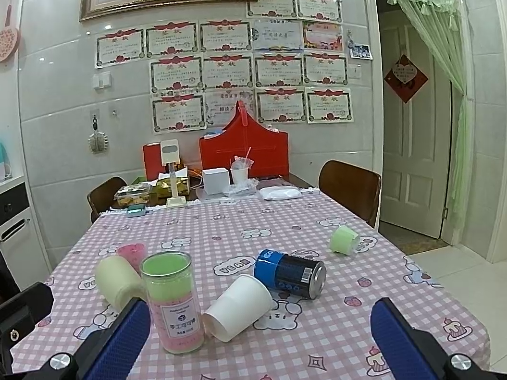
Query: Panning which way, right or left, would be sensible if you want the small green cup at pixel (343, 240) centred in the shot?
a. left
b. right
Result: b.
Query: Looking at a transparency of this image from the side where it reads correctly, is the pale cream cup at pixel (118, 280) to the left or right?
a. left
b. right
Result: a.
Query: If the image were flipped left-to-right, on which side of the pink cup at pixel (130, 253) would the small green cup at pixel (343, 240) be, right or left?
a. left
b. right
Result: a.
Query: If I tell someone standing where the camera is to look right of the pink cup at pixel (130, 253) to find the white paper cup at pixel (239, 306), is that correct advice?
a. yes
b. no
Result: a.
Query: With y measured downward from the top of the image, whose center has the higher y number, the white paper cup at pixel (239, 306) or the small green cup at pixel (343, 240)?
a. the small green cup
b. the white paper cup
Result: b.
